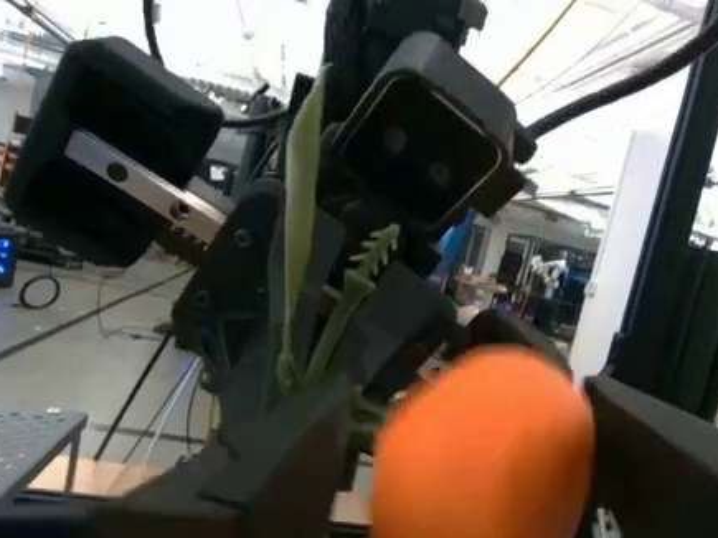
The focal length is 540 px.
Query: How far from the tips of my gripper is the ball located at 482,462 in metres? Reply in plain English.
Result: Measured from the fingertips, the ball located at 482,462 is 0.028m away.
